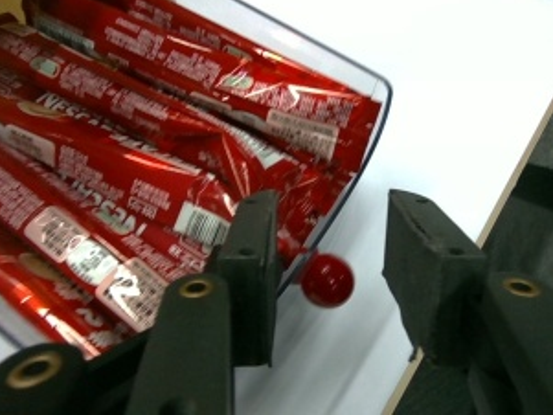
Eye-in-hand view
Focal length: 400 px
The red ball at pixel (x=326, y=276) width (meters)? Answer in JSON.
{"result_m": 0.017}
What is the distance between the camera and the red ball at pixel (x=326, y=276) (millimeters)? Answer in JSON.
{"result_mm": 124}
